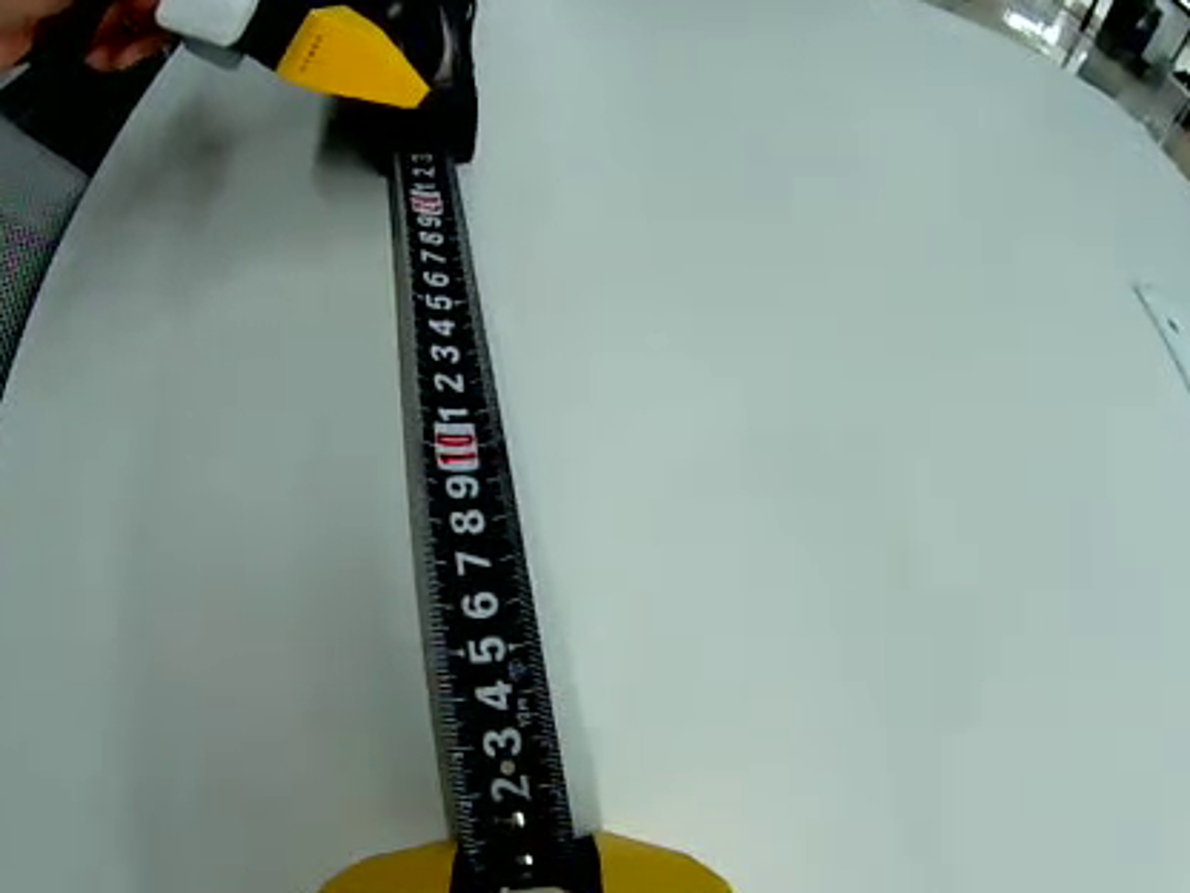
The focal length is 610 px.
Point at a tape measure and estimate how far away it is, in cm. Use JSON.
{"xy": [484, 662], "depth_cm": 11.6}
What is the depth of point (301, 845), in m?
0.124
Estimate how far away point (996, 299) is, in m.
0.165
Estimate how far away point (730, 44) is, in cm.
21.7
